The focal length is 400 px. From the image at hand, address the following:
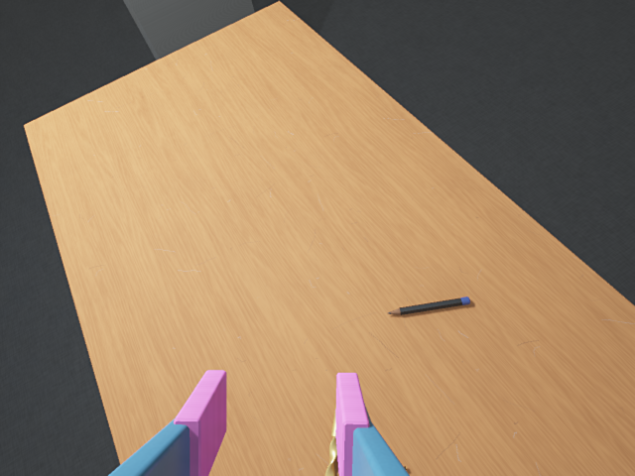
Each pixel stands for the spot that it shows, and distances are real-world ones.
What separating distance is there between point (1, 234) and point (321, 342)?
1906 millimetres

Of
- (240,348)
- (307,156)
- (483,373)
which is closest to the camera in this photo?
(483,373)

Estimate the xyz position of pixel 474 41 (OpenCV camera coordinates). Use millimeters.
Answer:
(761, -953, 1943)

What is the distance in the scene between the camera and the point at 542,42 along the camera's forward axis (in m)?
1.873

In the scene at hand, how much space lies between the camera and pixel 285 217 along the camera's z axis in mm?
518

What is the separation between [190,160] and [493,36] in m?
1.908

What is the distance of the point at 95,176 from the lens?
0.605 meters

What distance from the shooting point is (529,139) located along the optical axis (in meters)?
1.602

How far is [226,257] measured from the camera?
50.0 centimetres

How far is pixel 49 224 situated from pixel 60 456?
95.4 centimetres

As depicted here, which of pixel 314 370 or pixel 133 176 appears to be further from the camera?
pixel 133 176

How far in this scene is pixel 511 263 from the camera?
1.458 ft

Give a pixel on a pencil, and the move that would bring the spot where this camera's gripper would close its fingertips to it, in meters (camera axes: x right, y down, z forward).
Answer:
[432,305], offset (0.133, 0.019, 0.296)

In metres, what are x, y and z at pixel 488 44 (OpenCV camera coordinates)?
(0.817, -0.926, 1.918)

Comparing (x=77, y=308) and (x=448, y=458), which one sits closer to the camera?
(x=448, y=458)

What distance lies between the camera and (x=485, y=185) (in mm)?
500

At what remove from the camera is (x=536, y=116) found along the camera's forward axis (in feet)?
5.431

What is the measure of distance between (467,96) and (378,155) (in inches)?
56.68
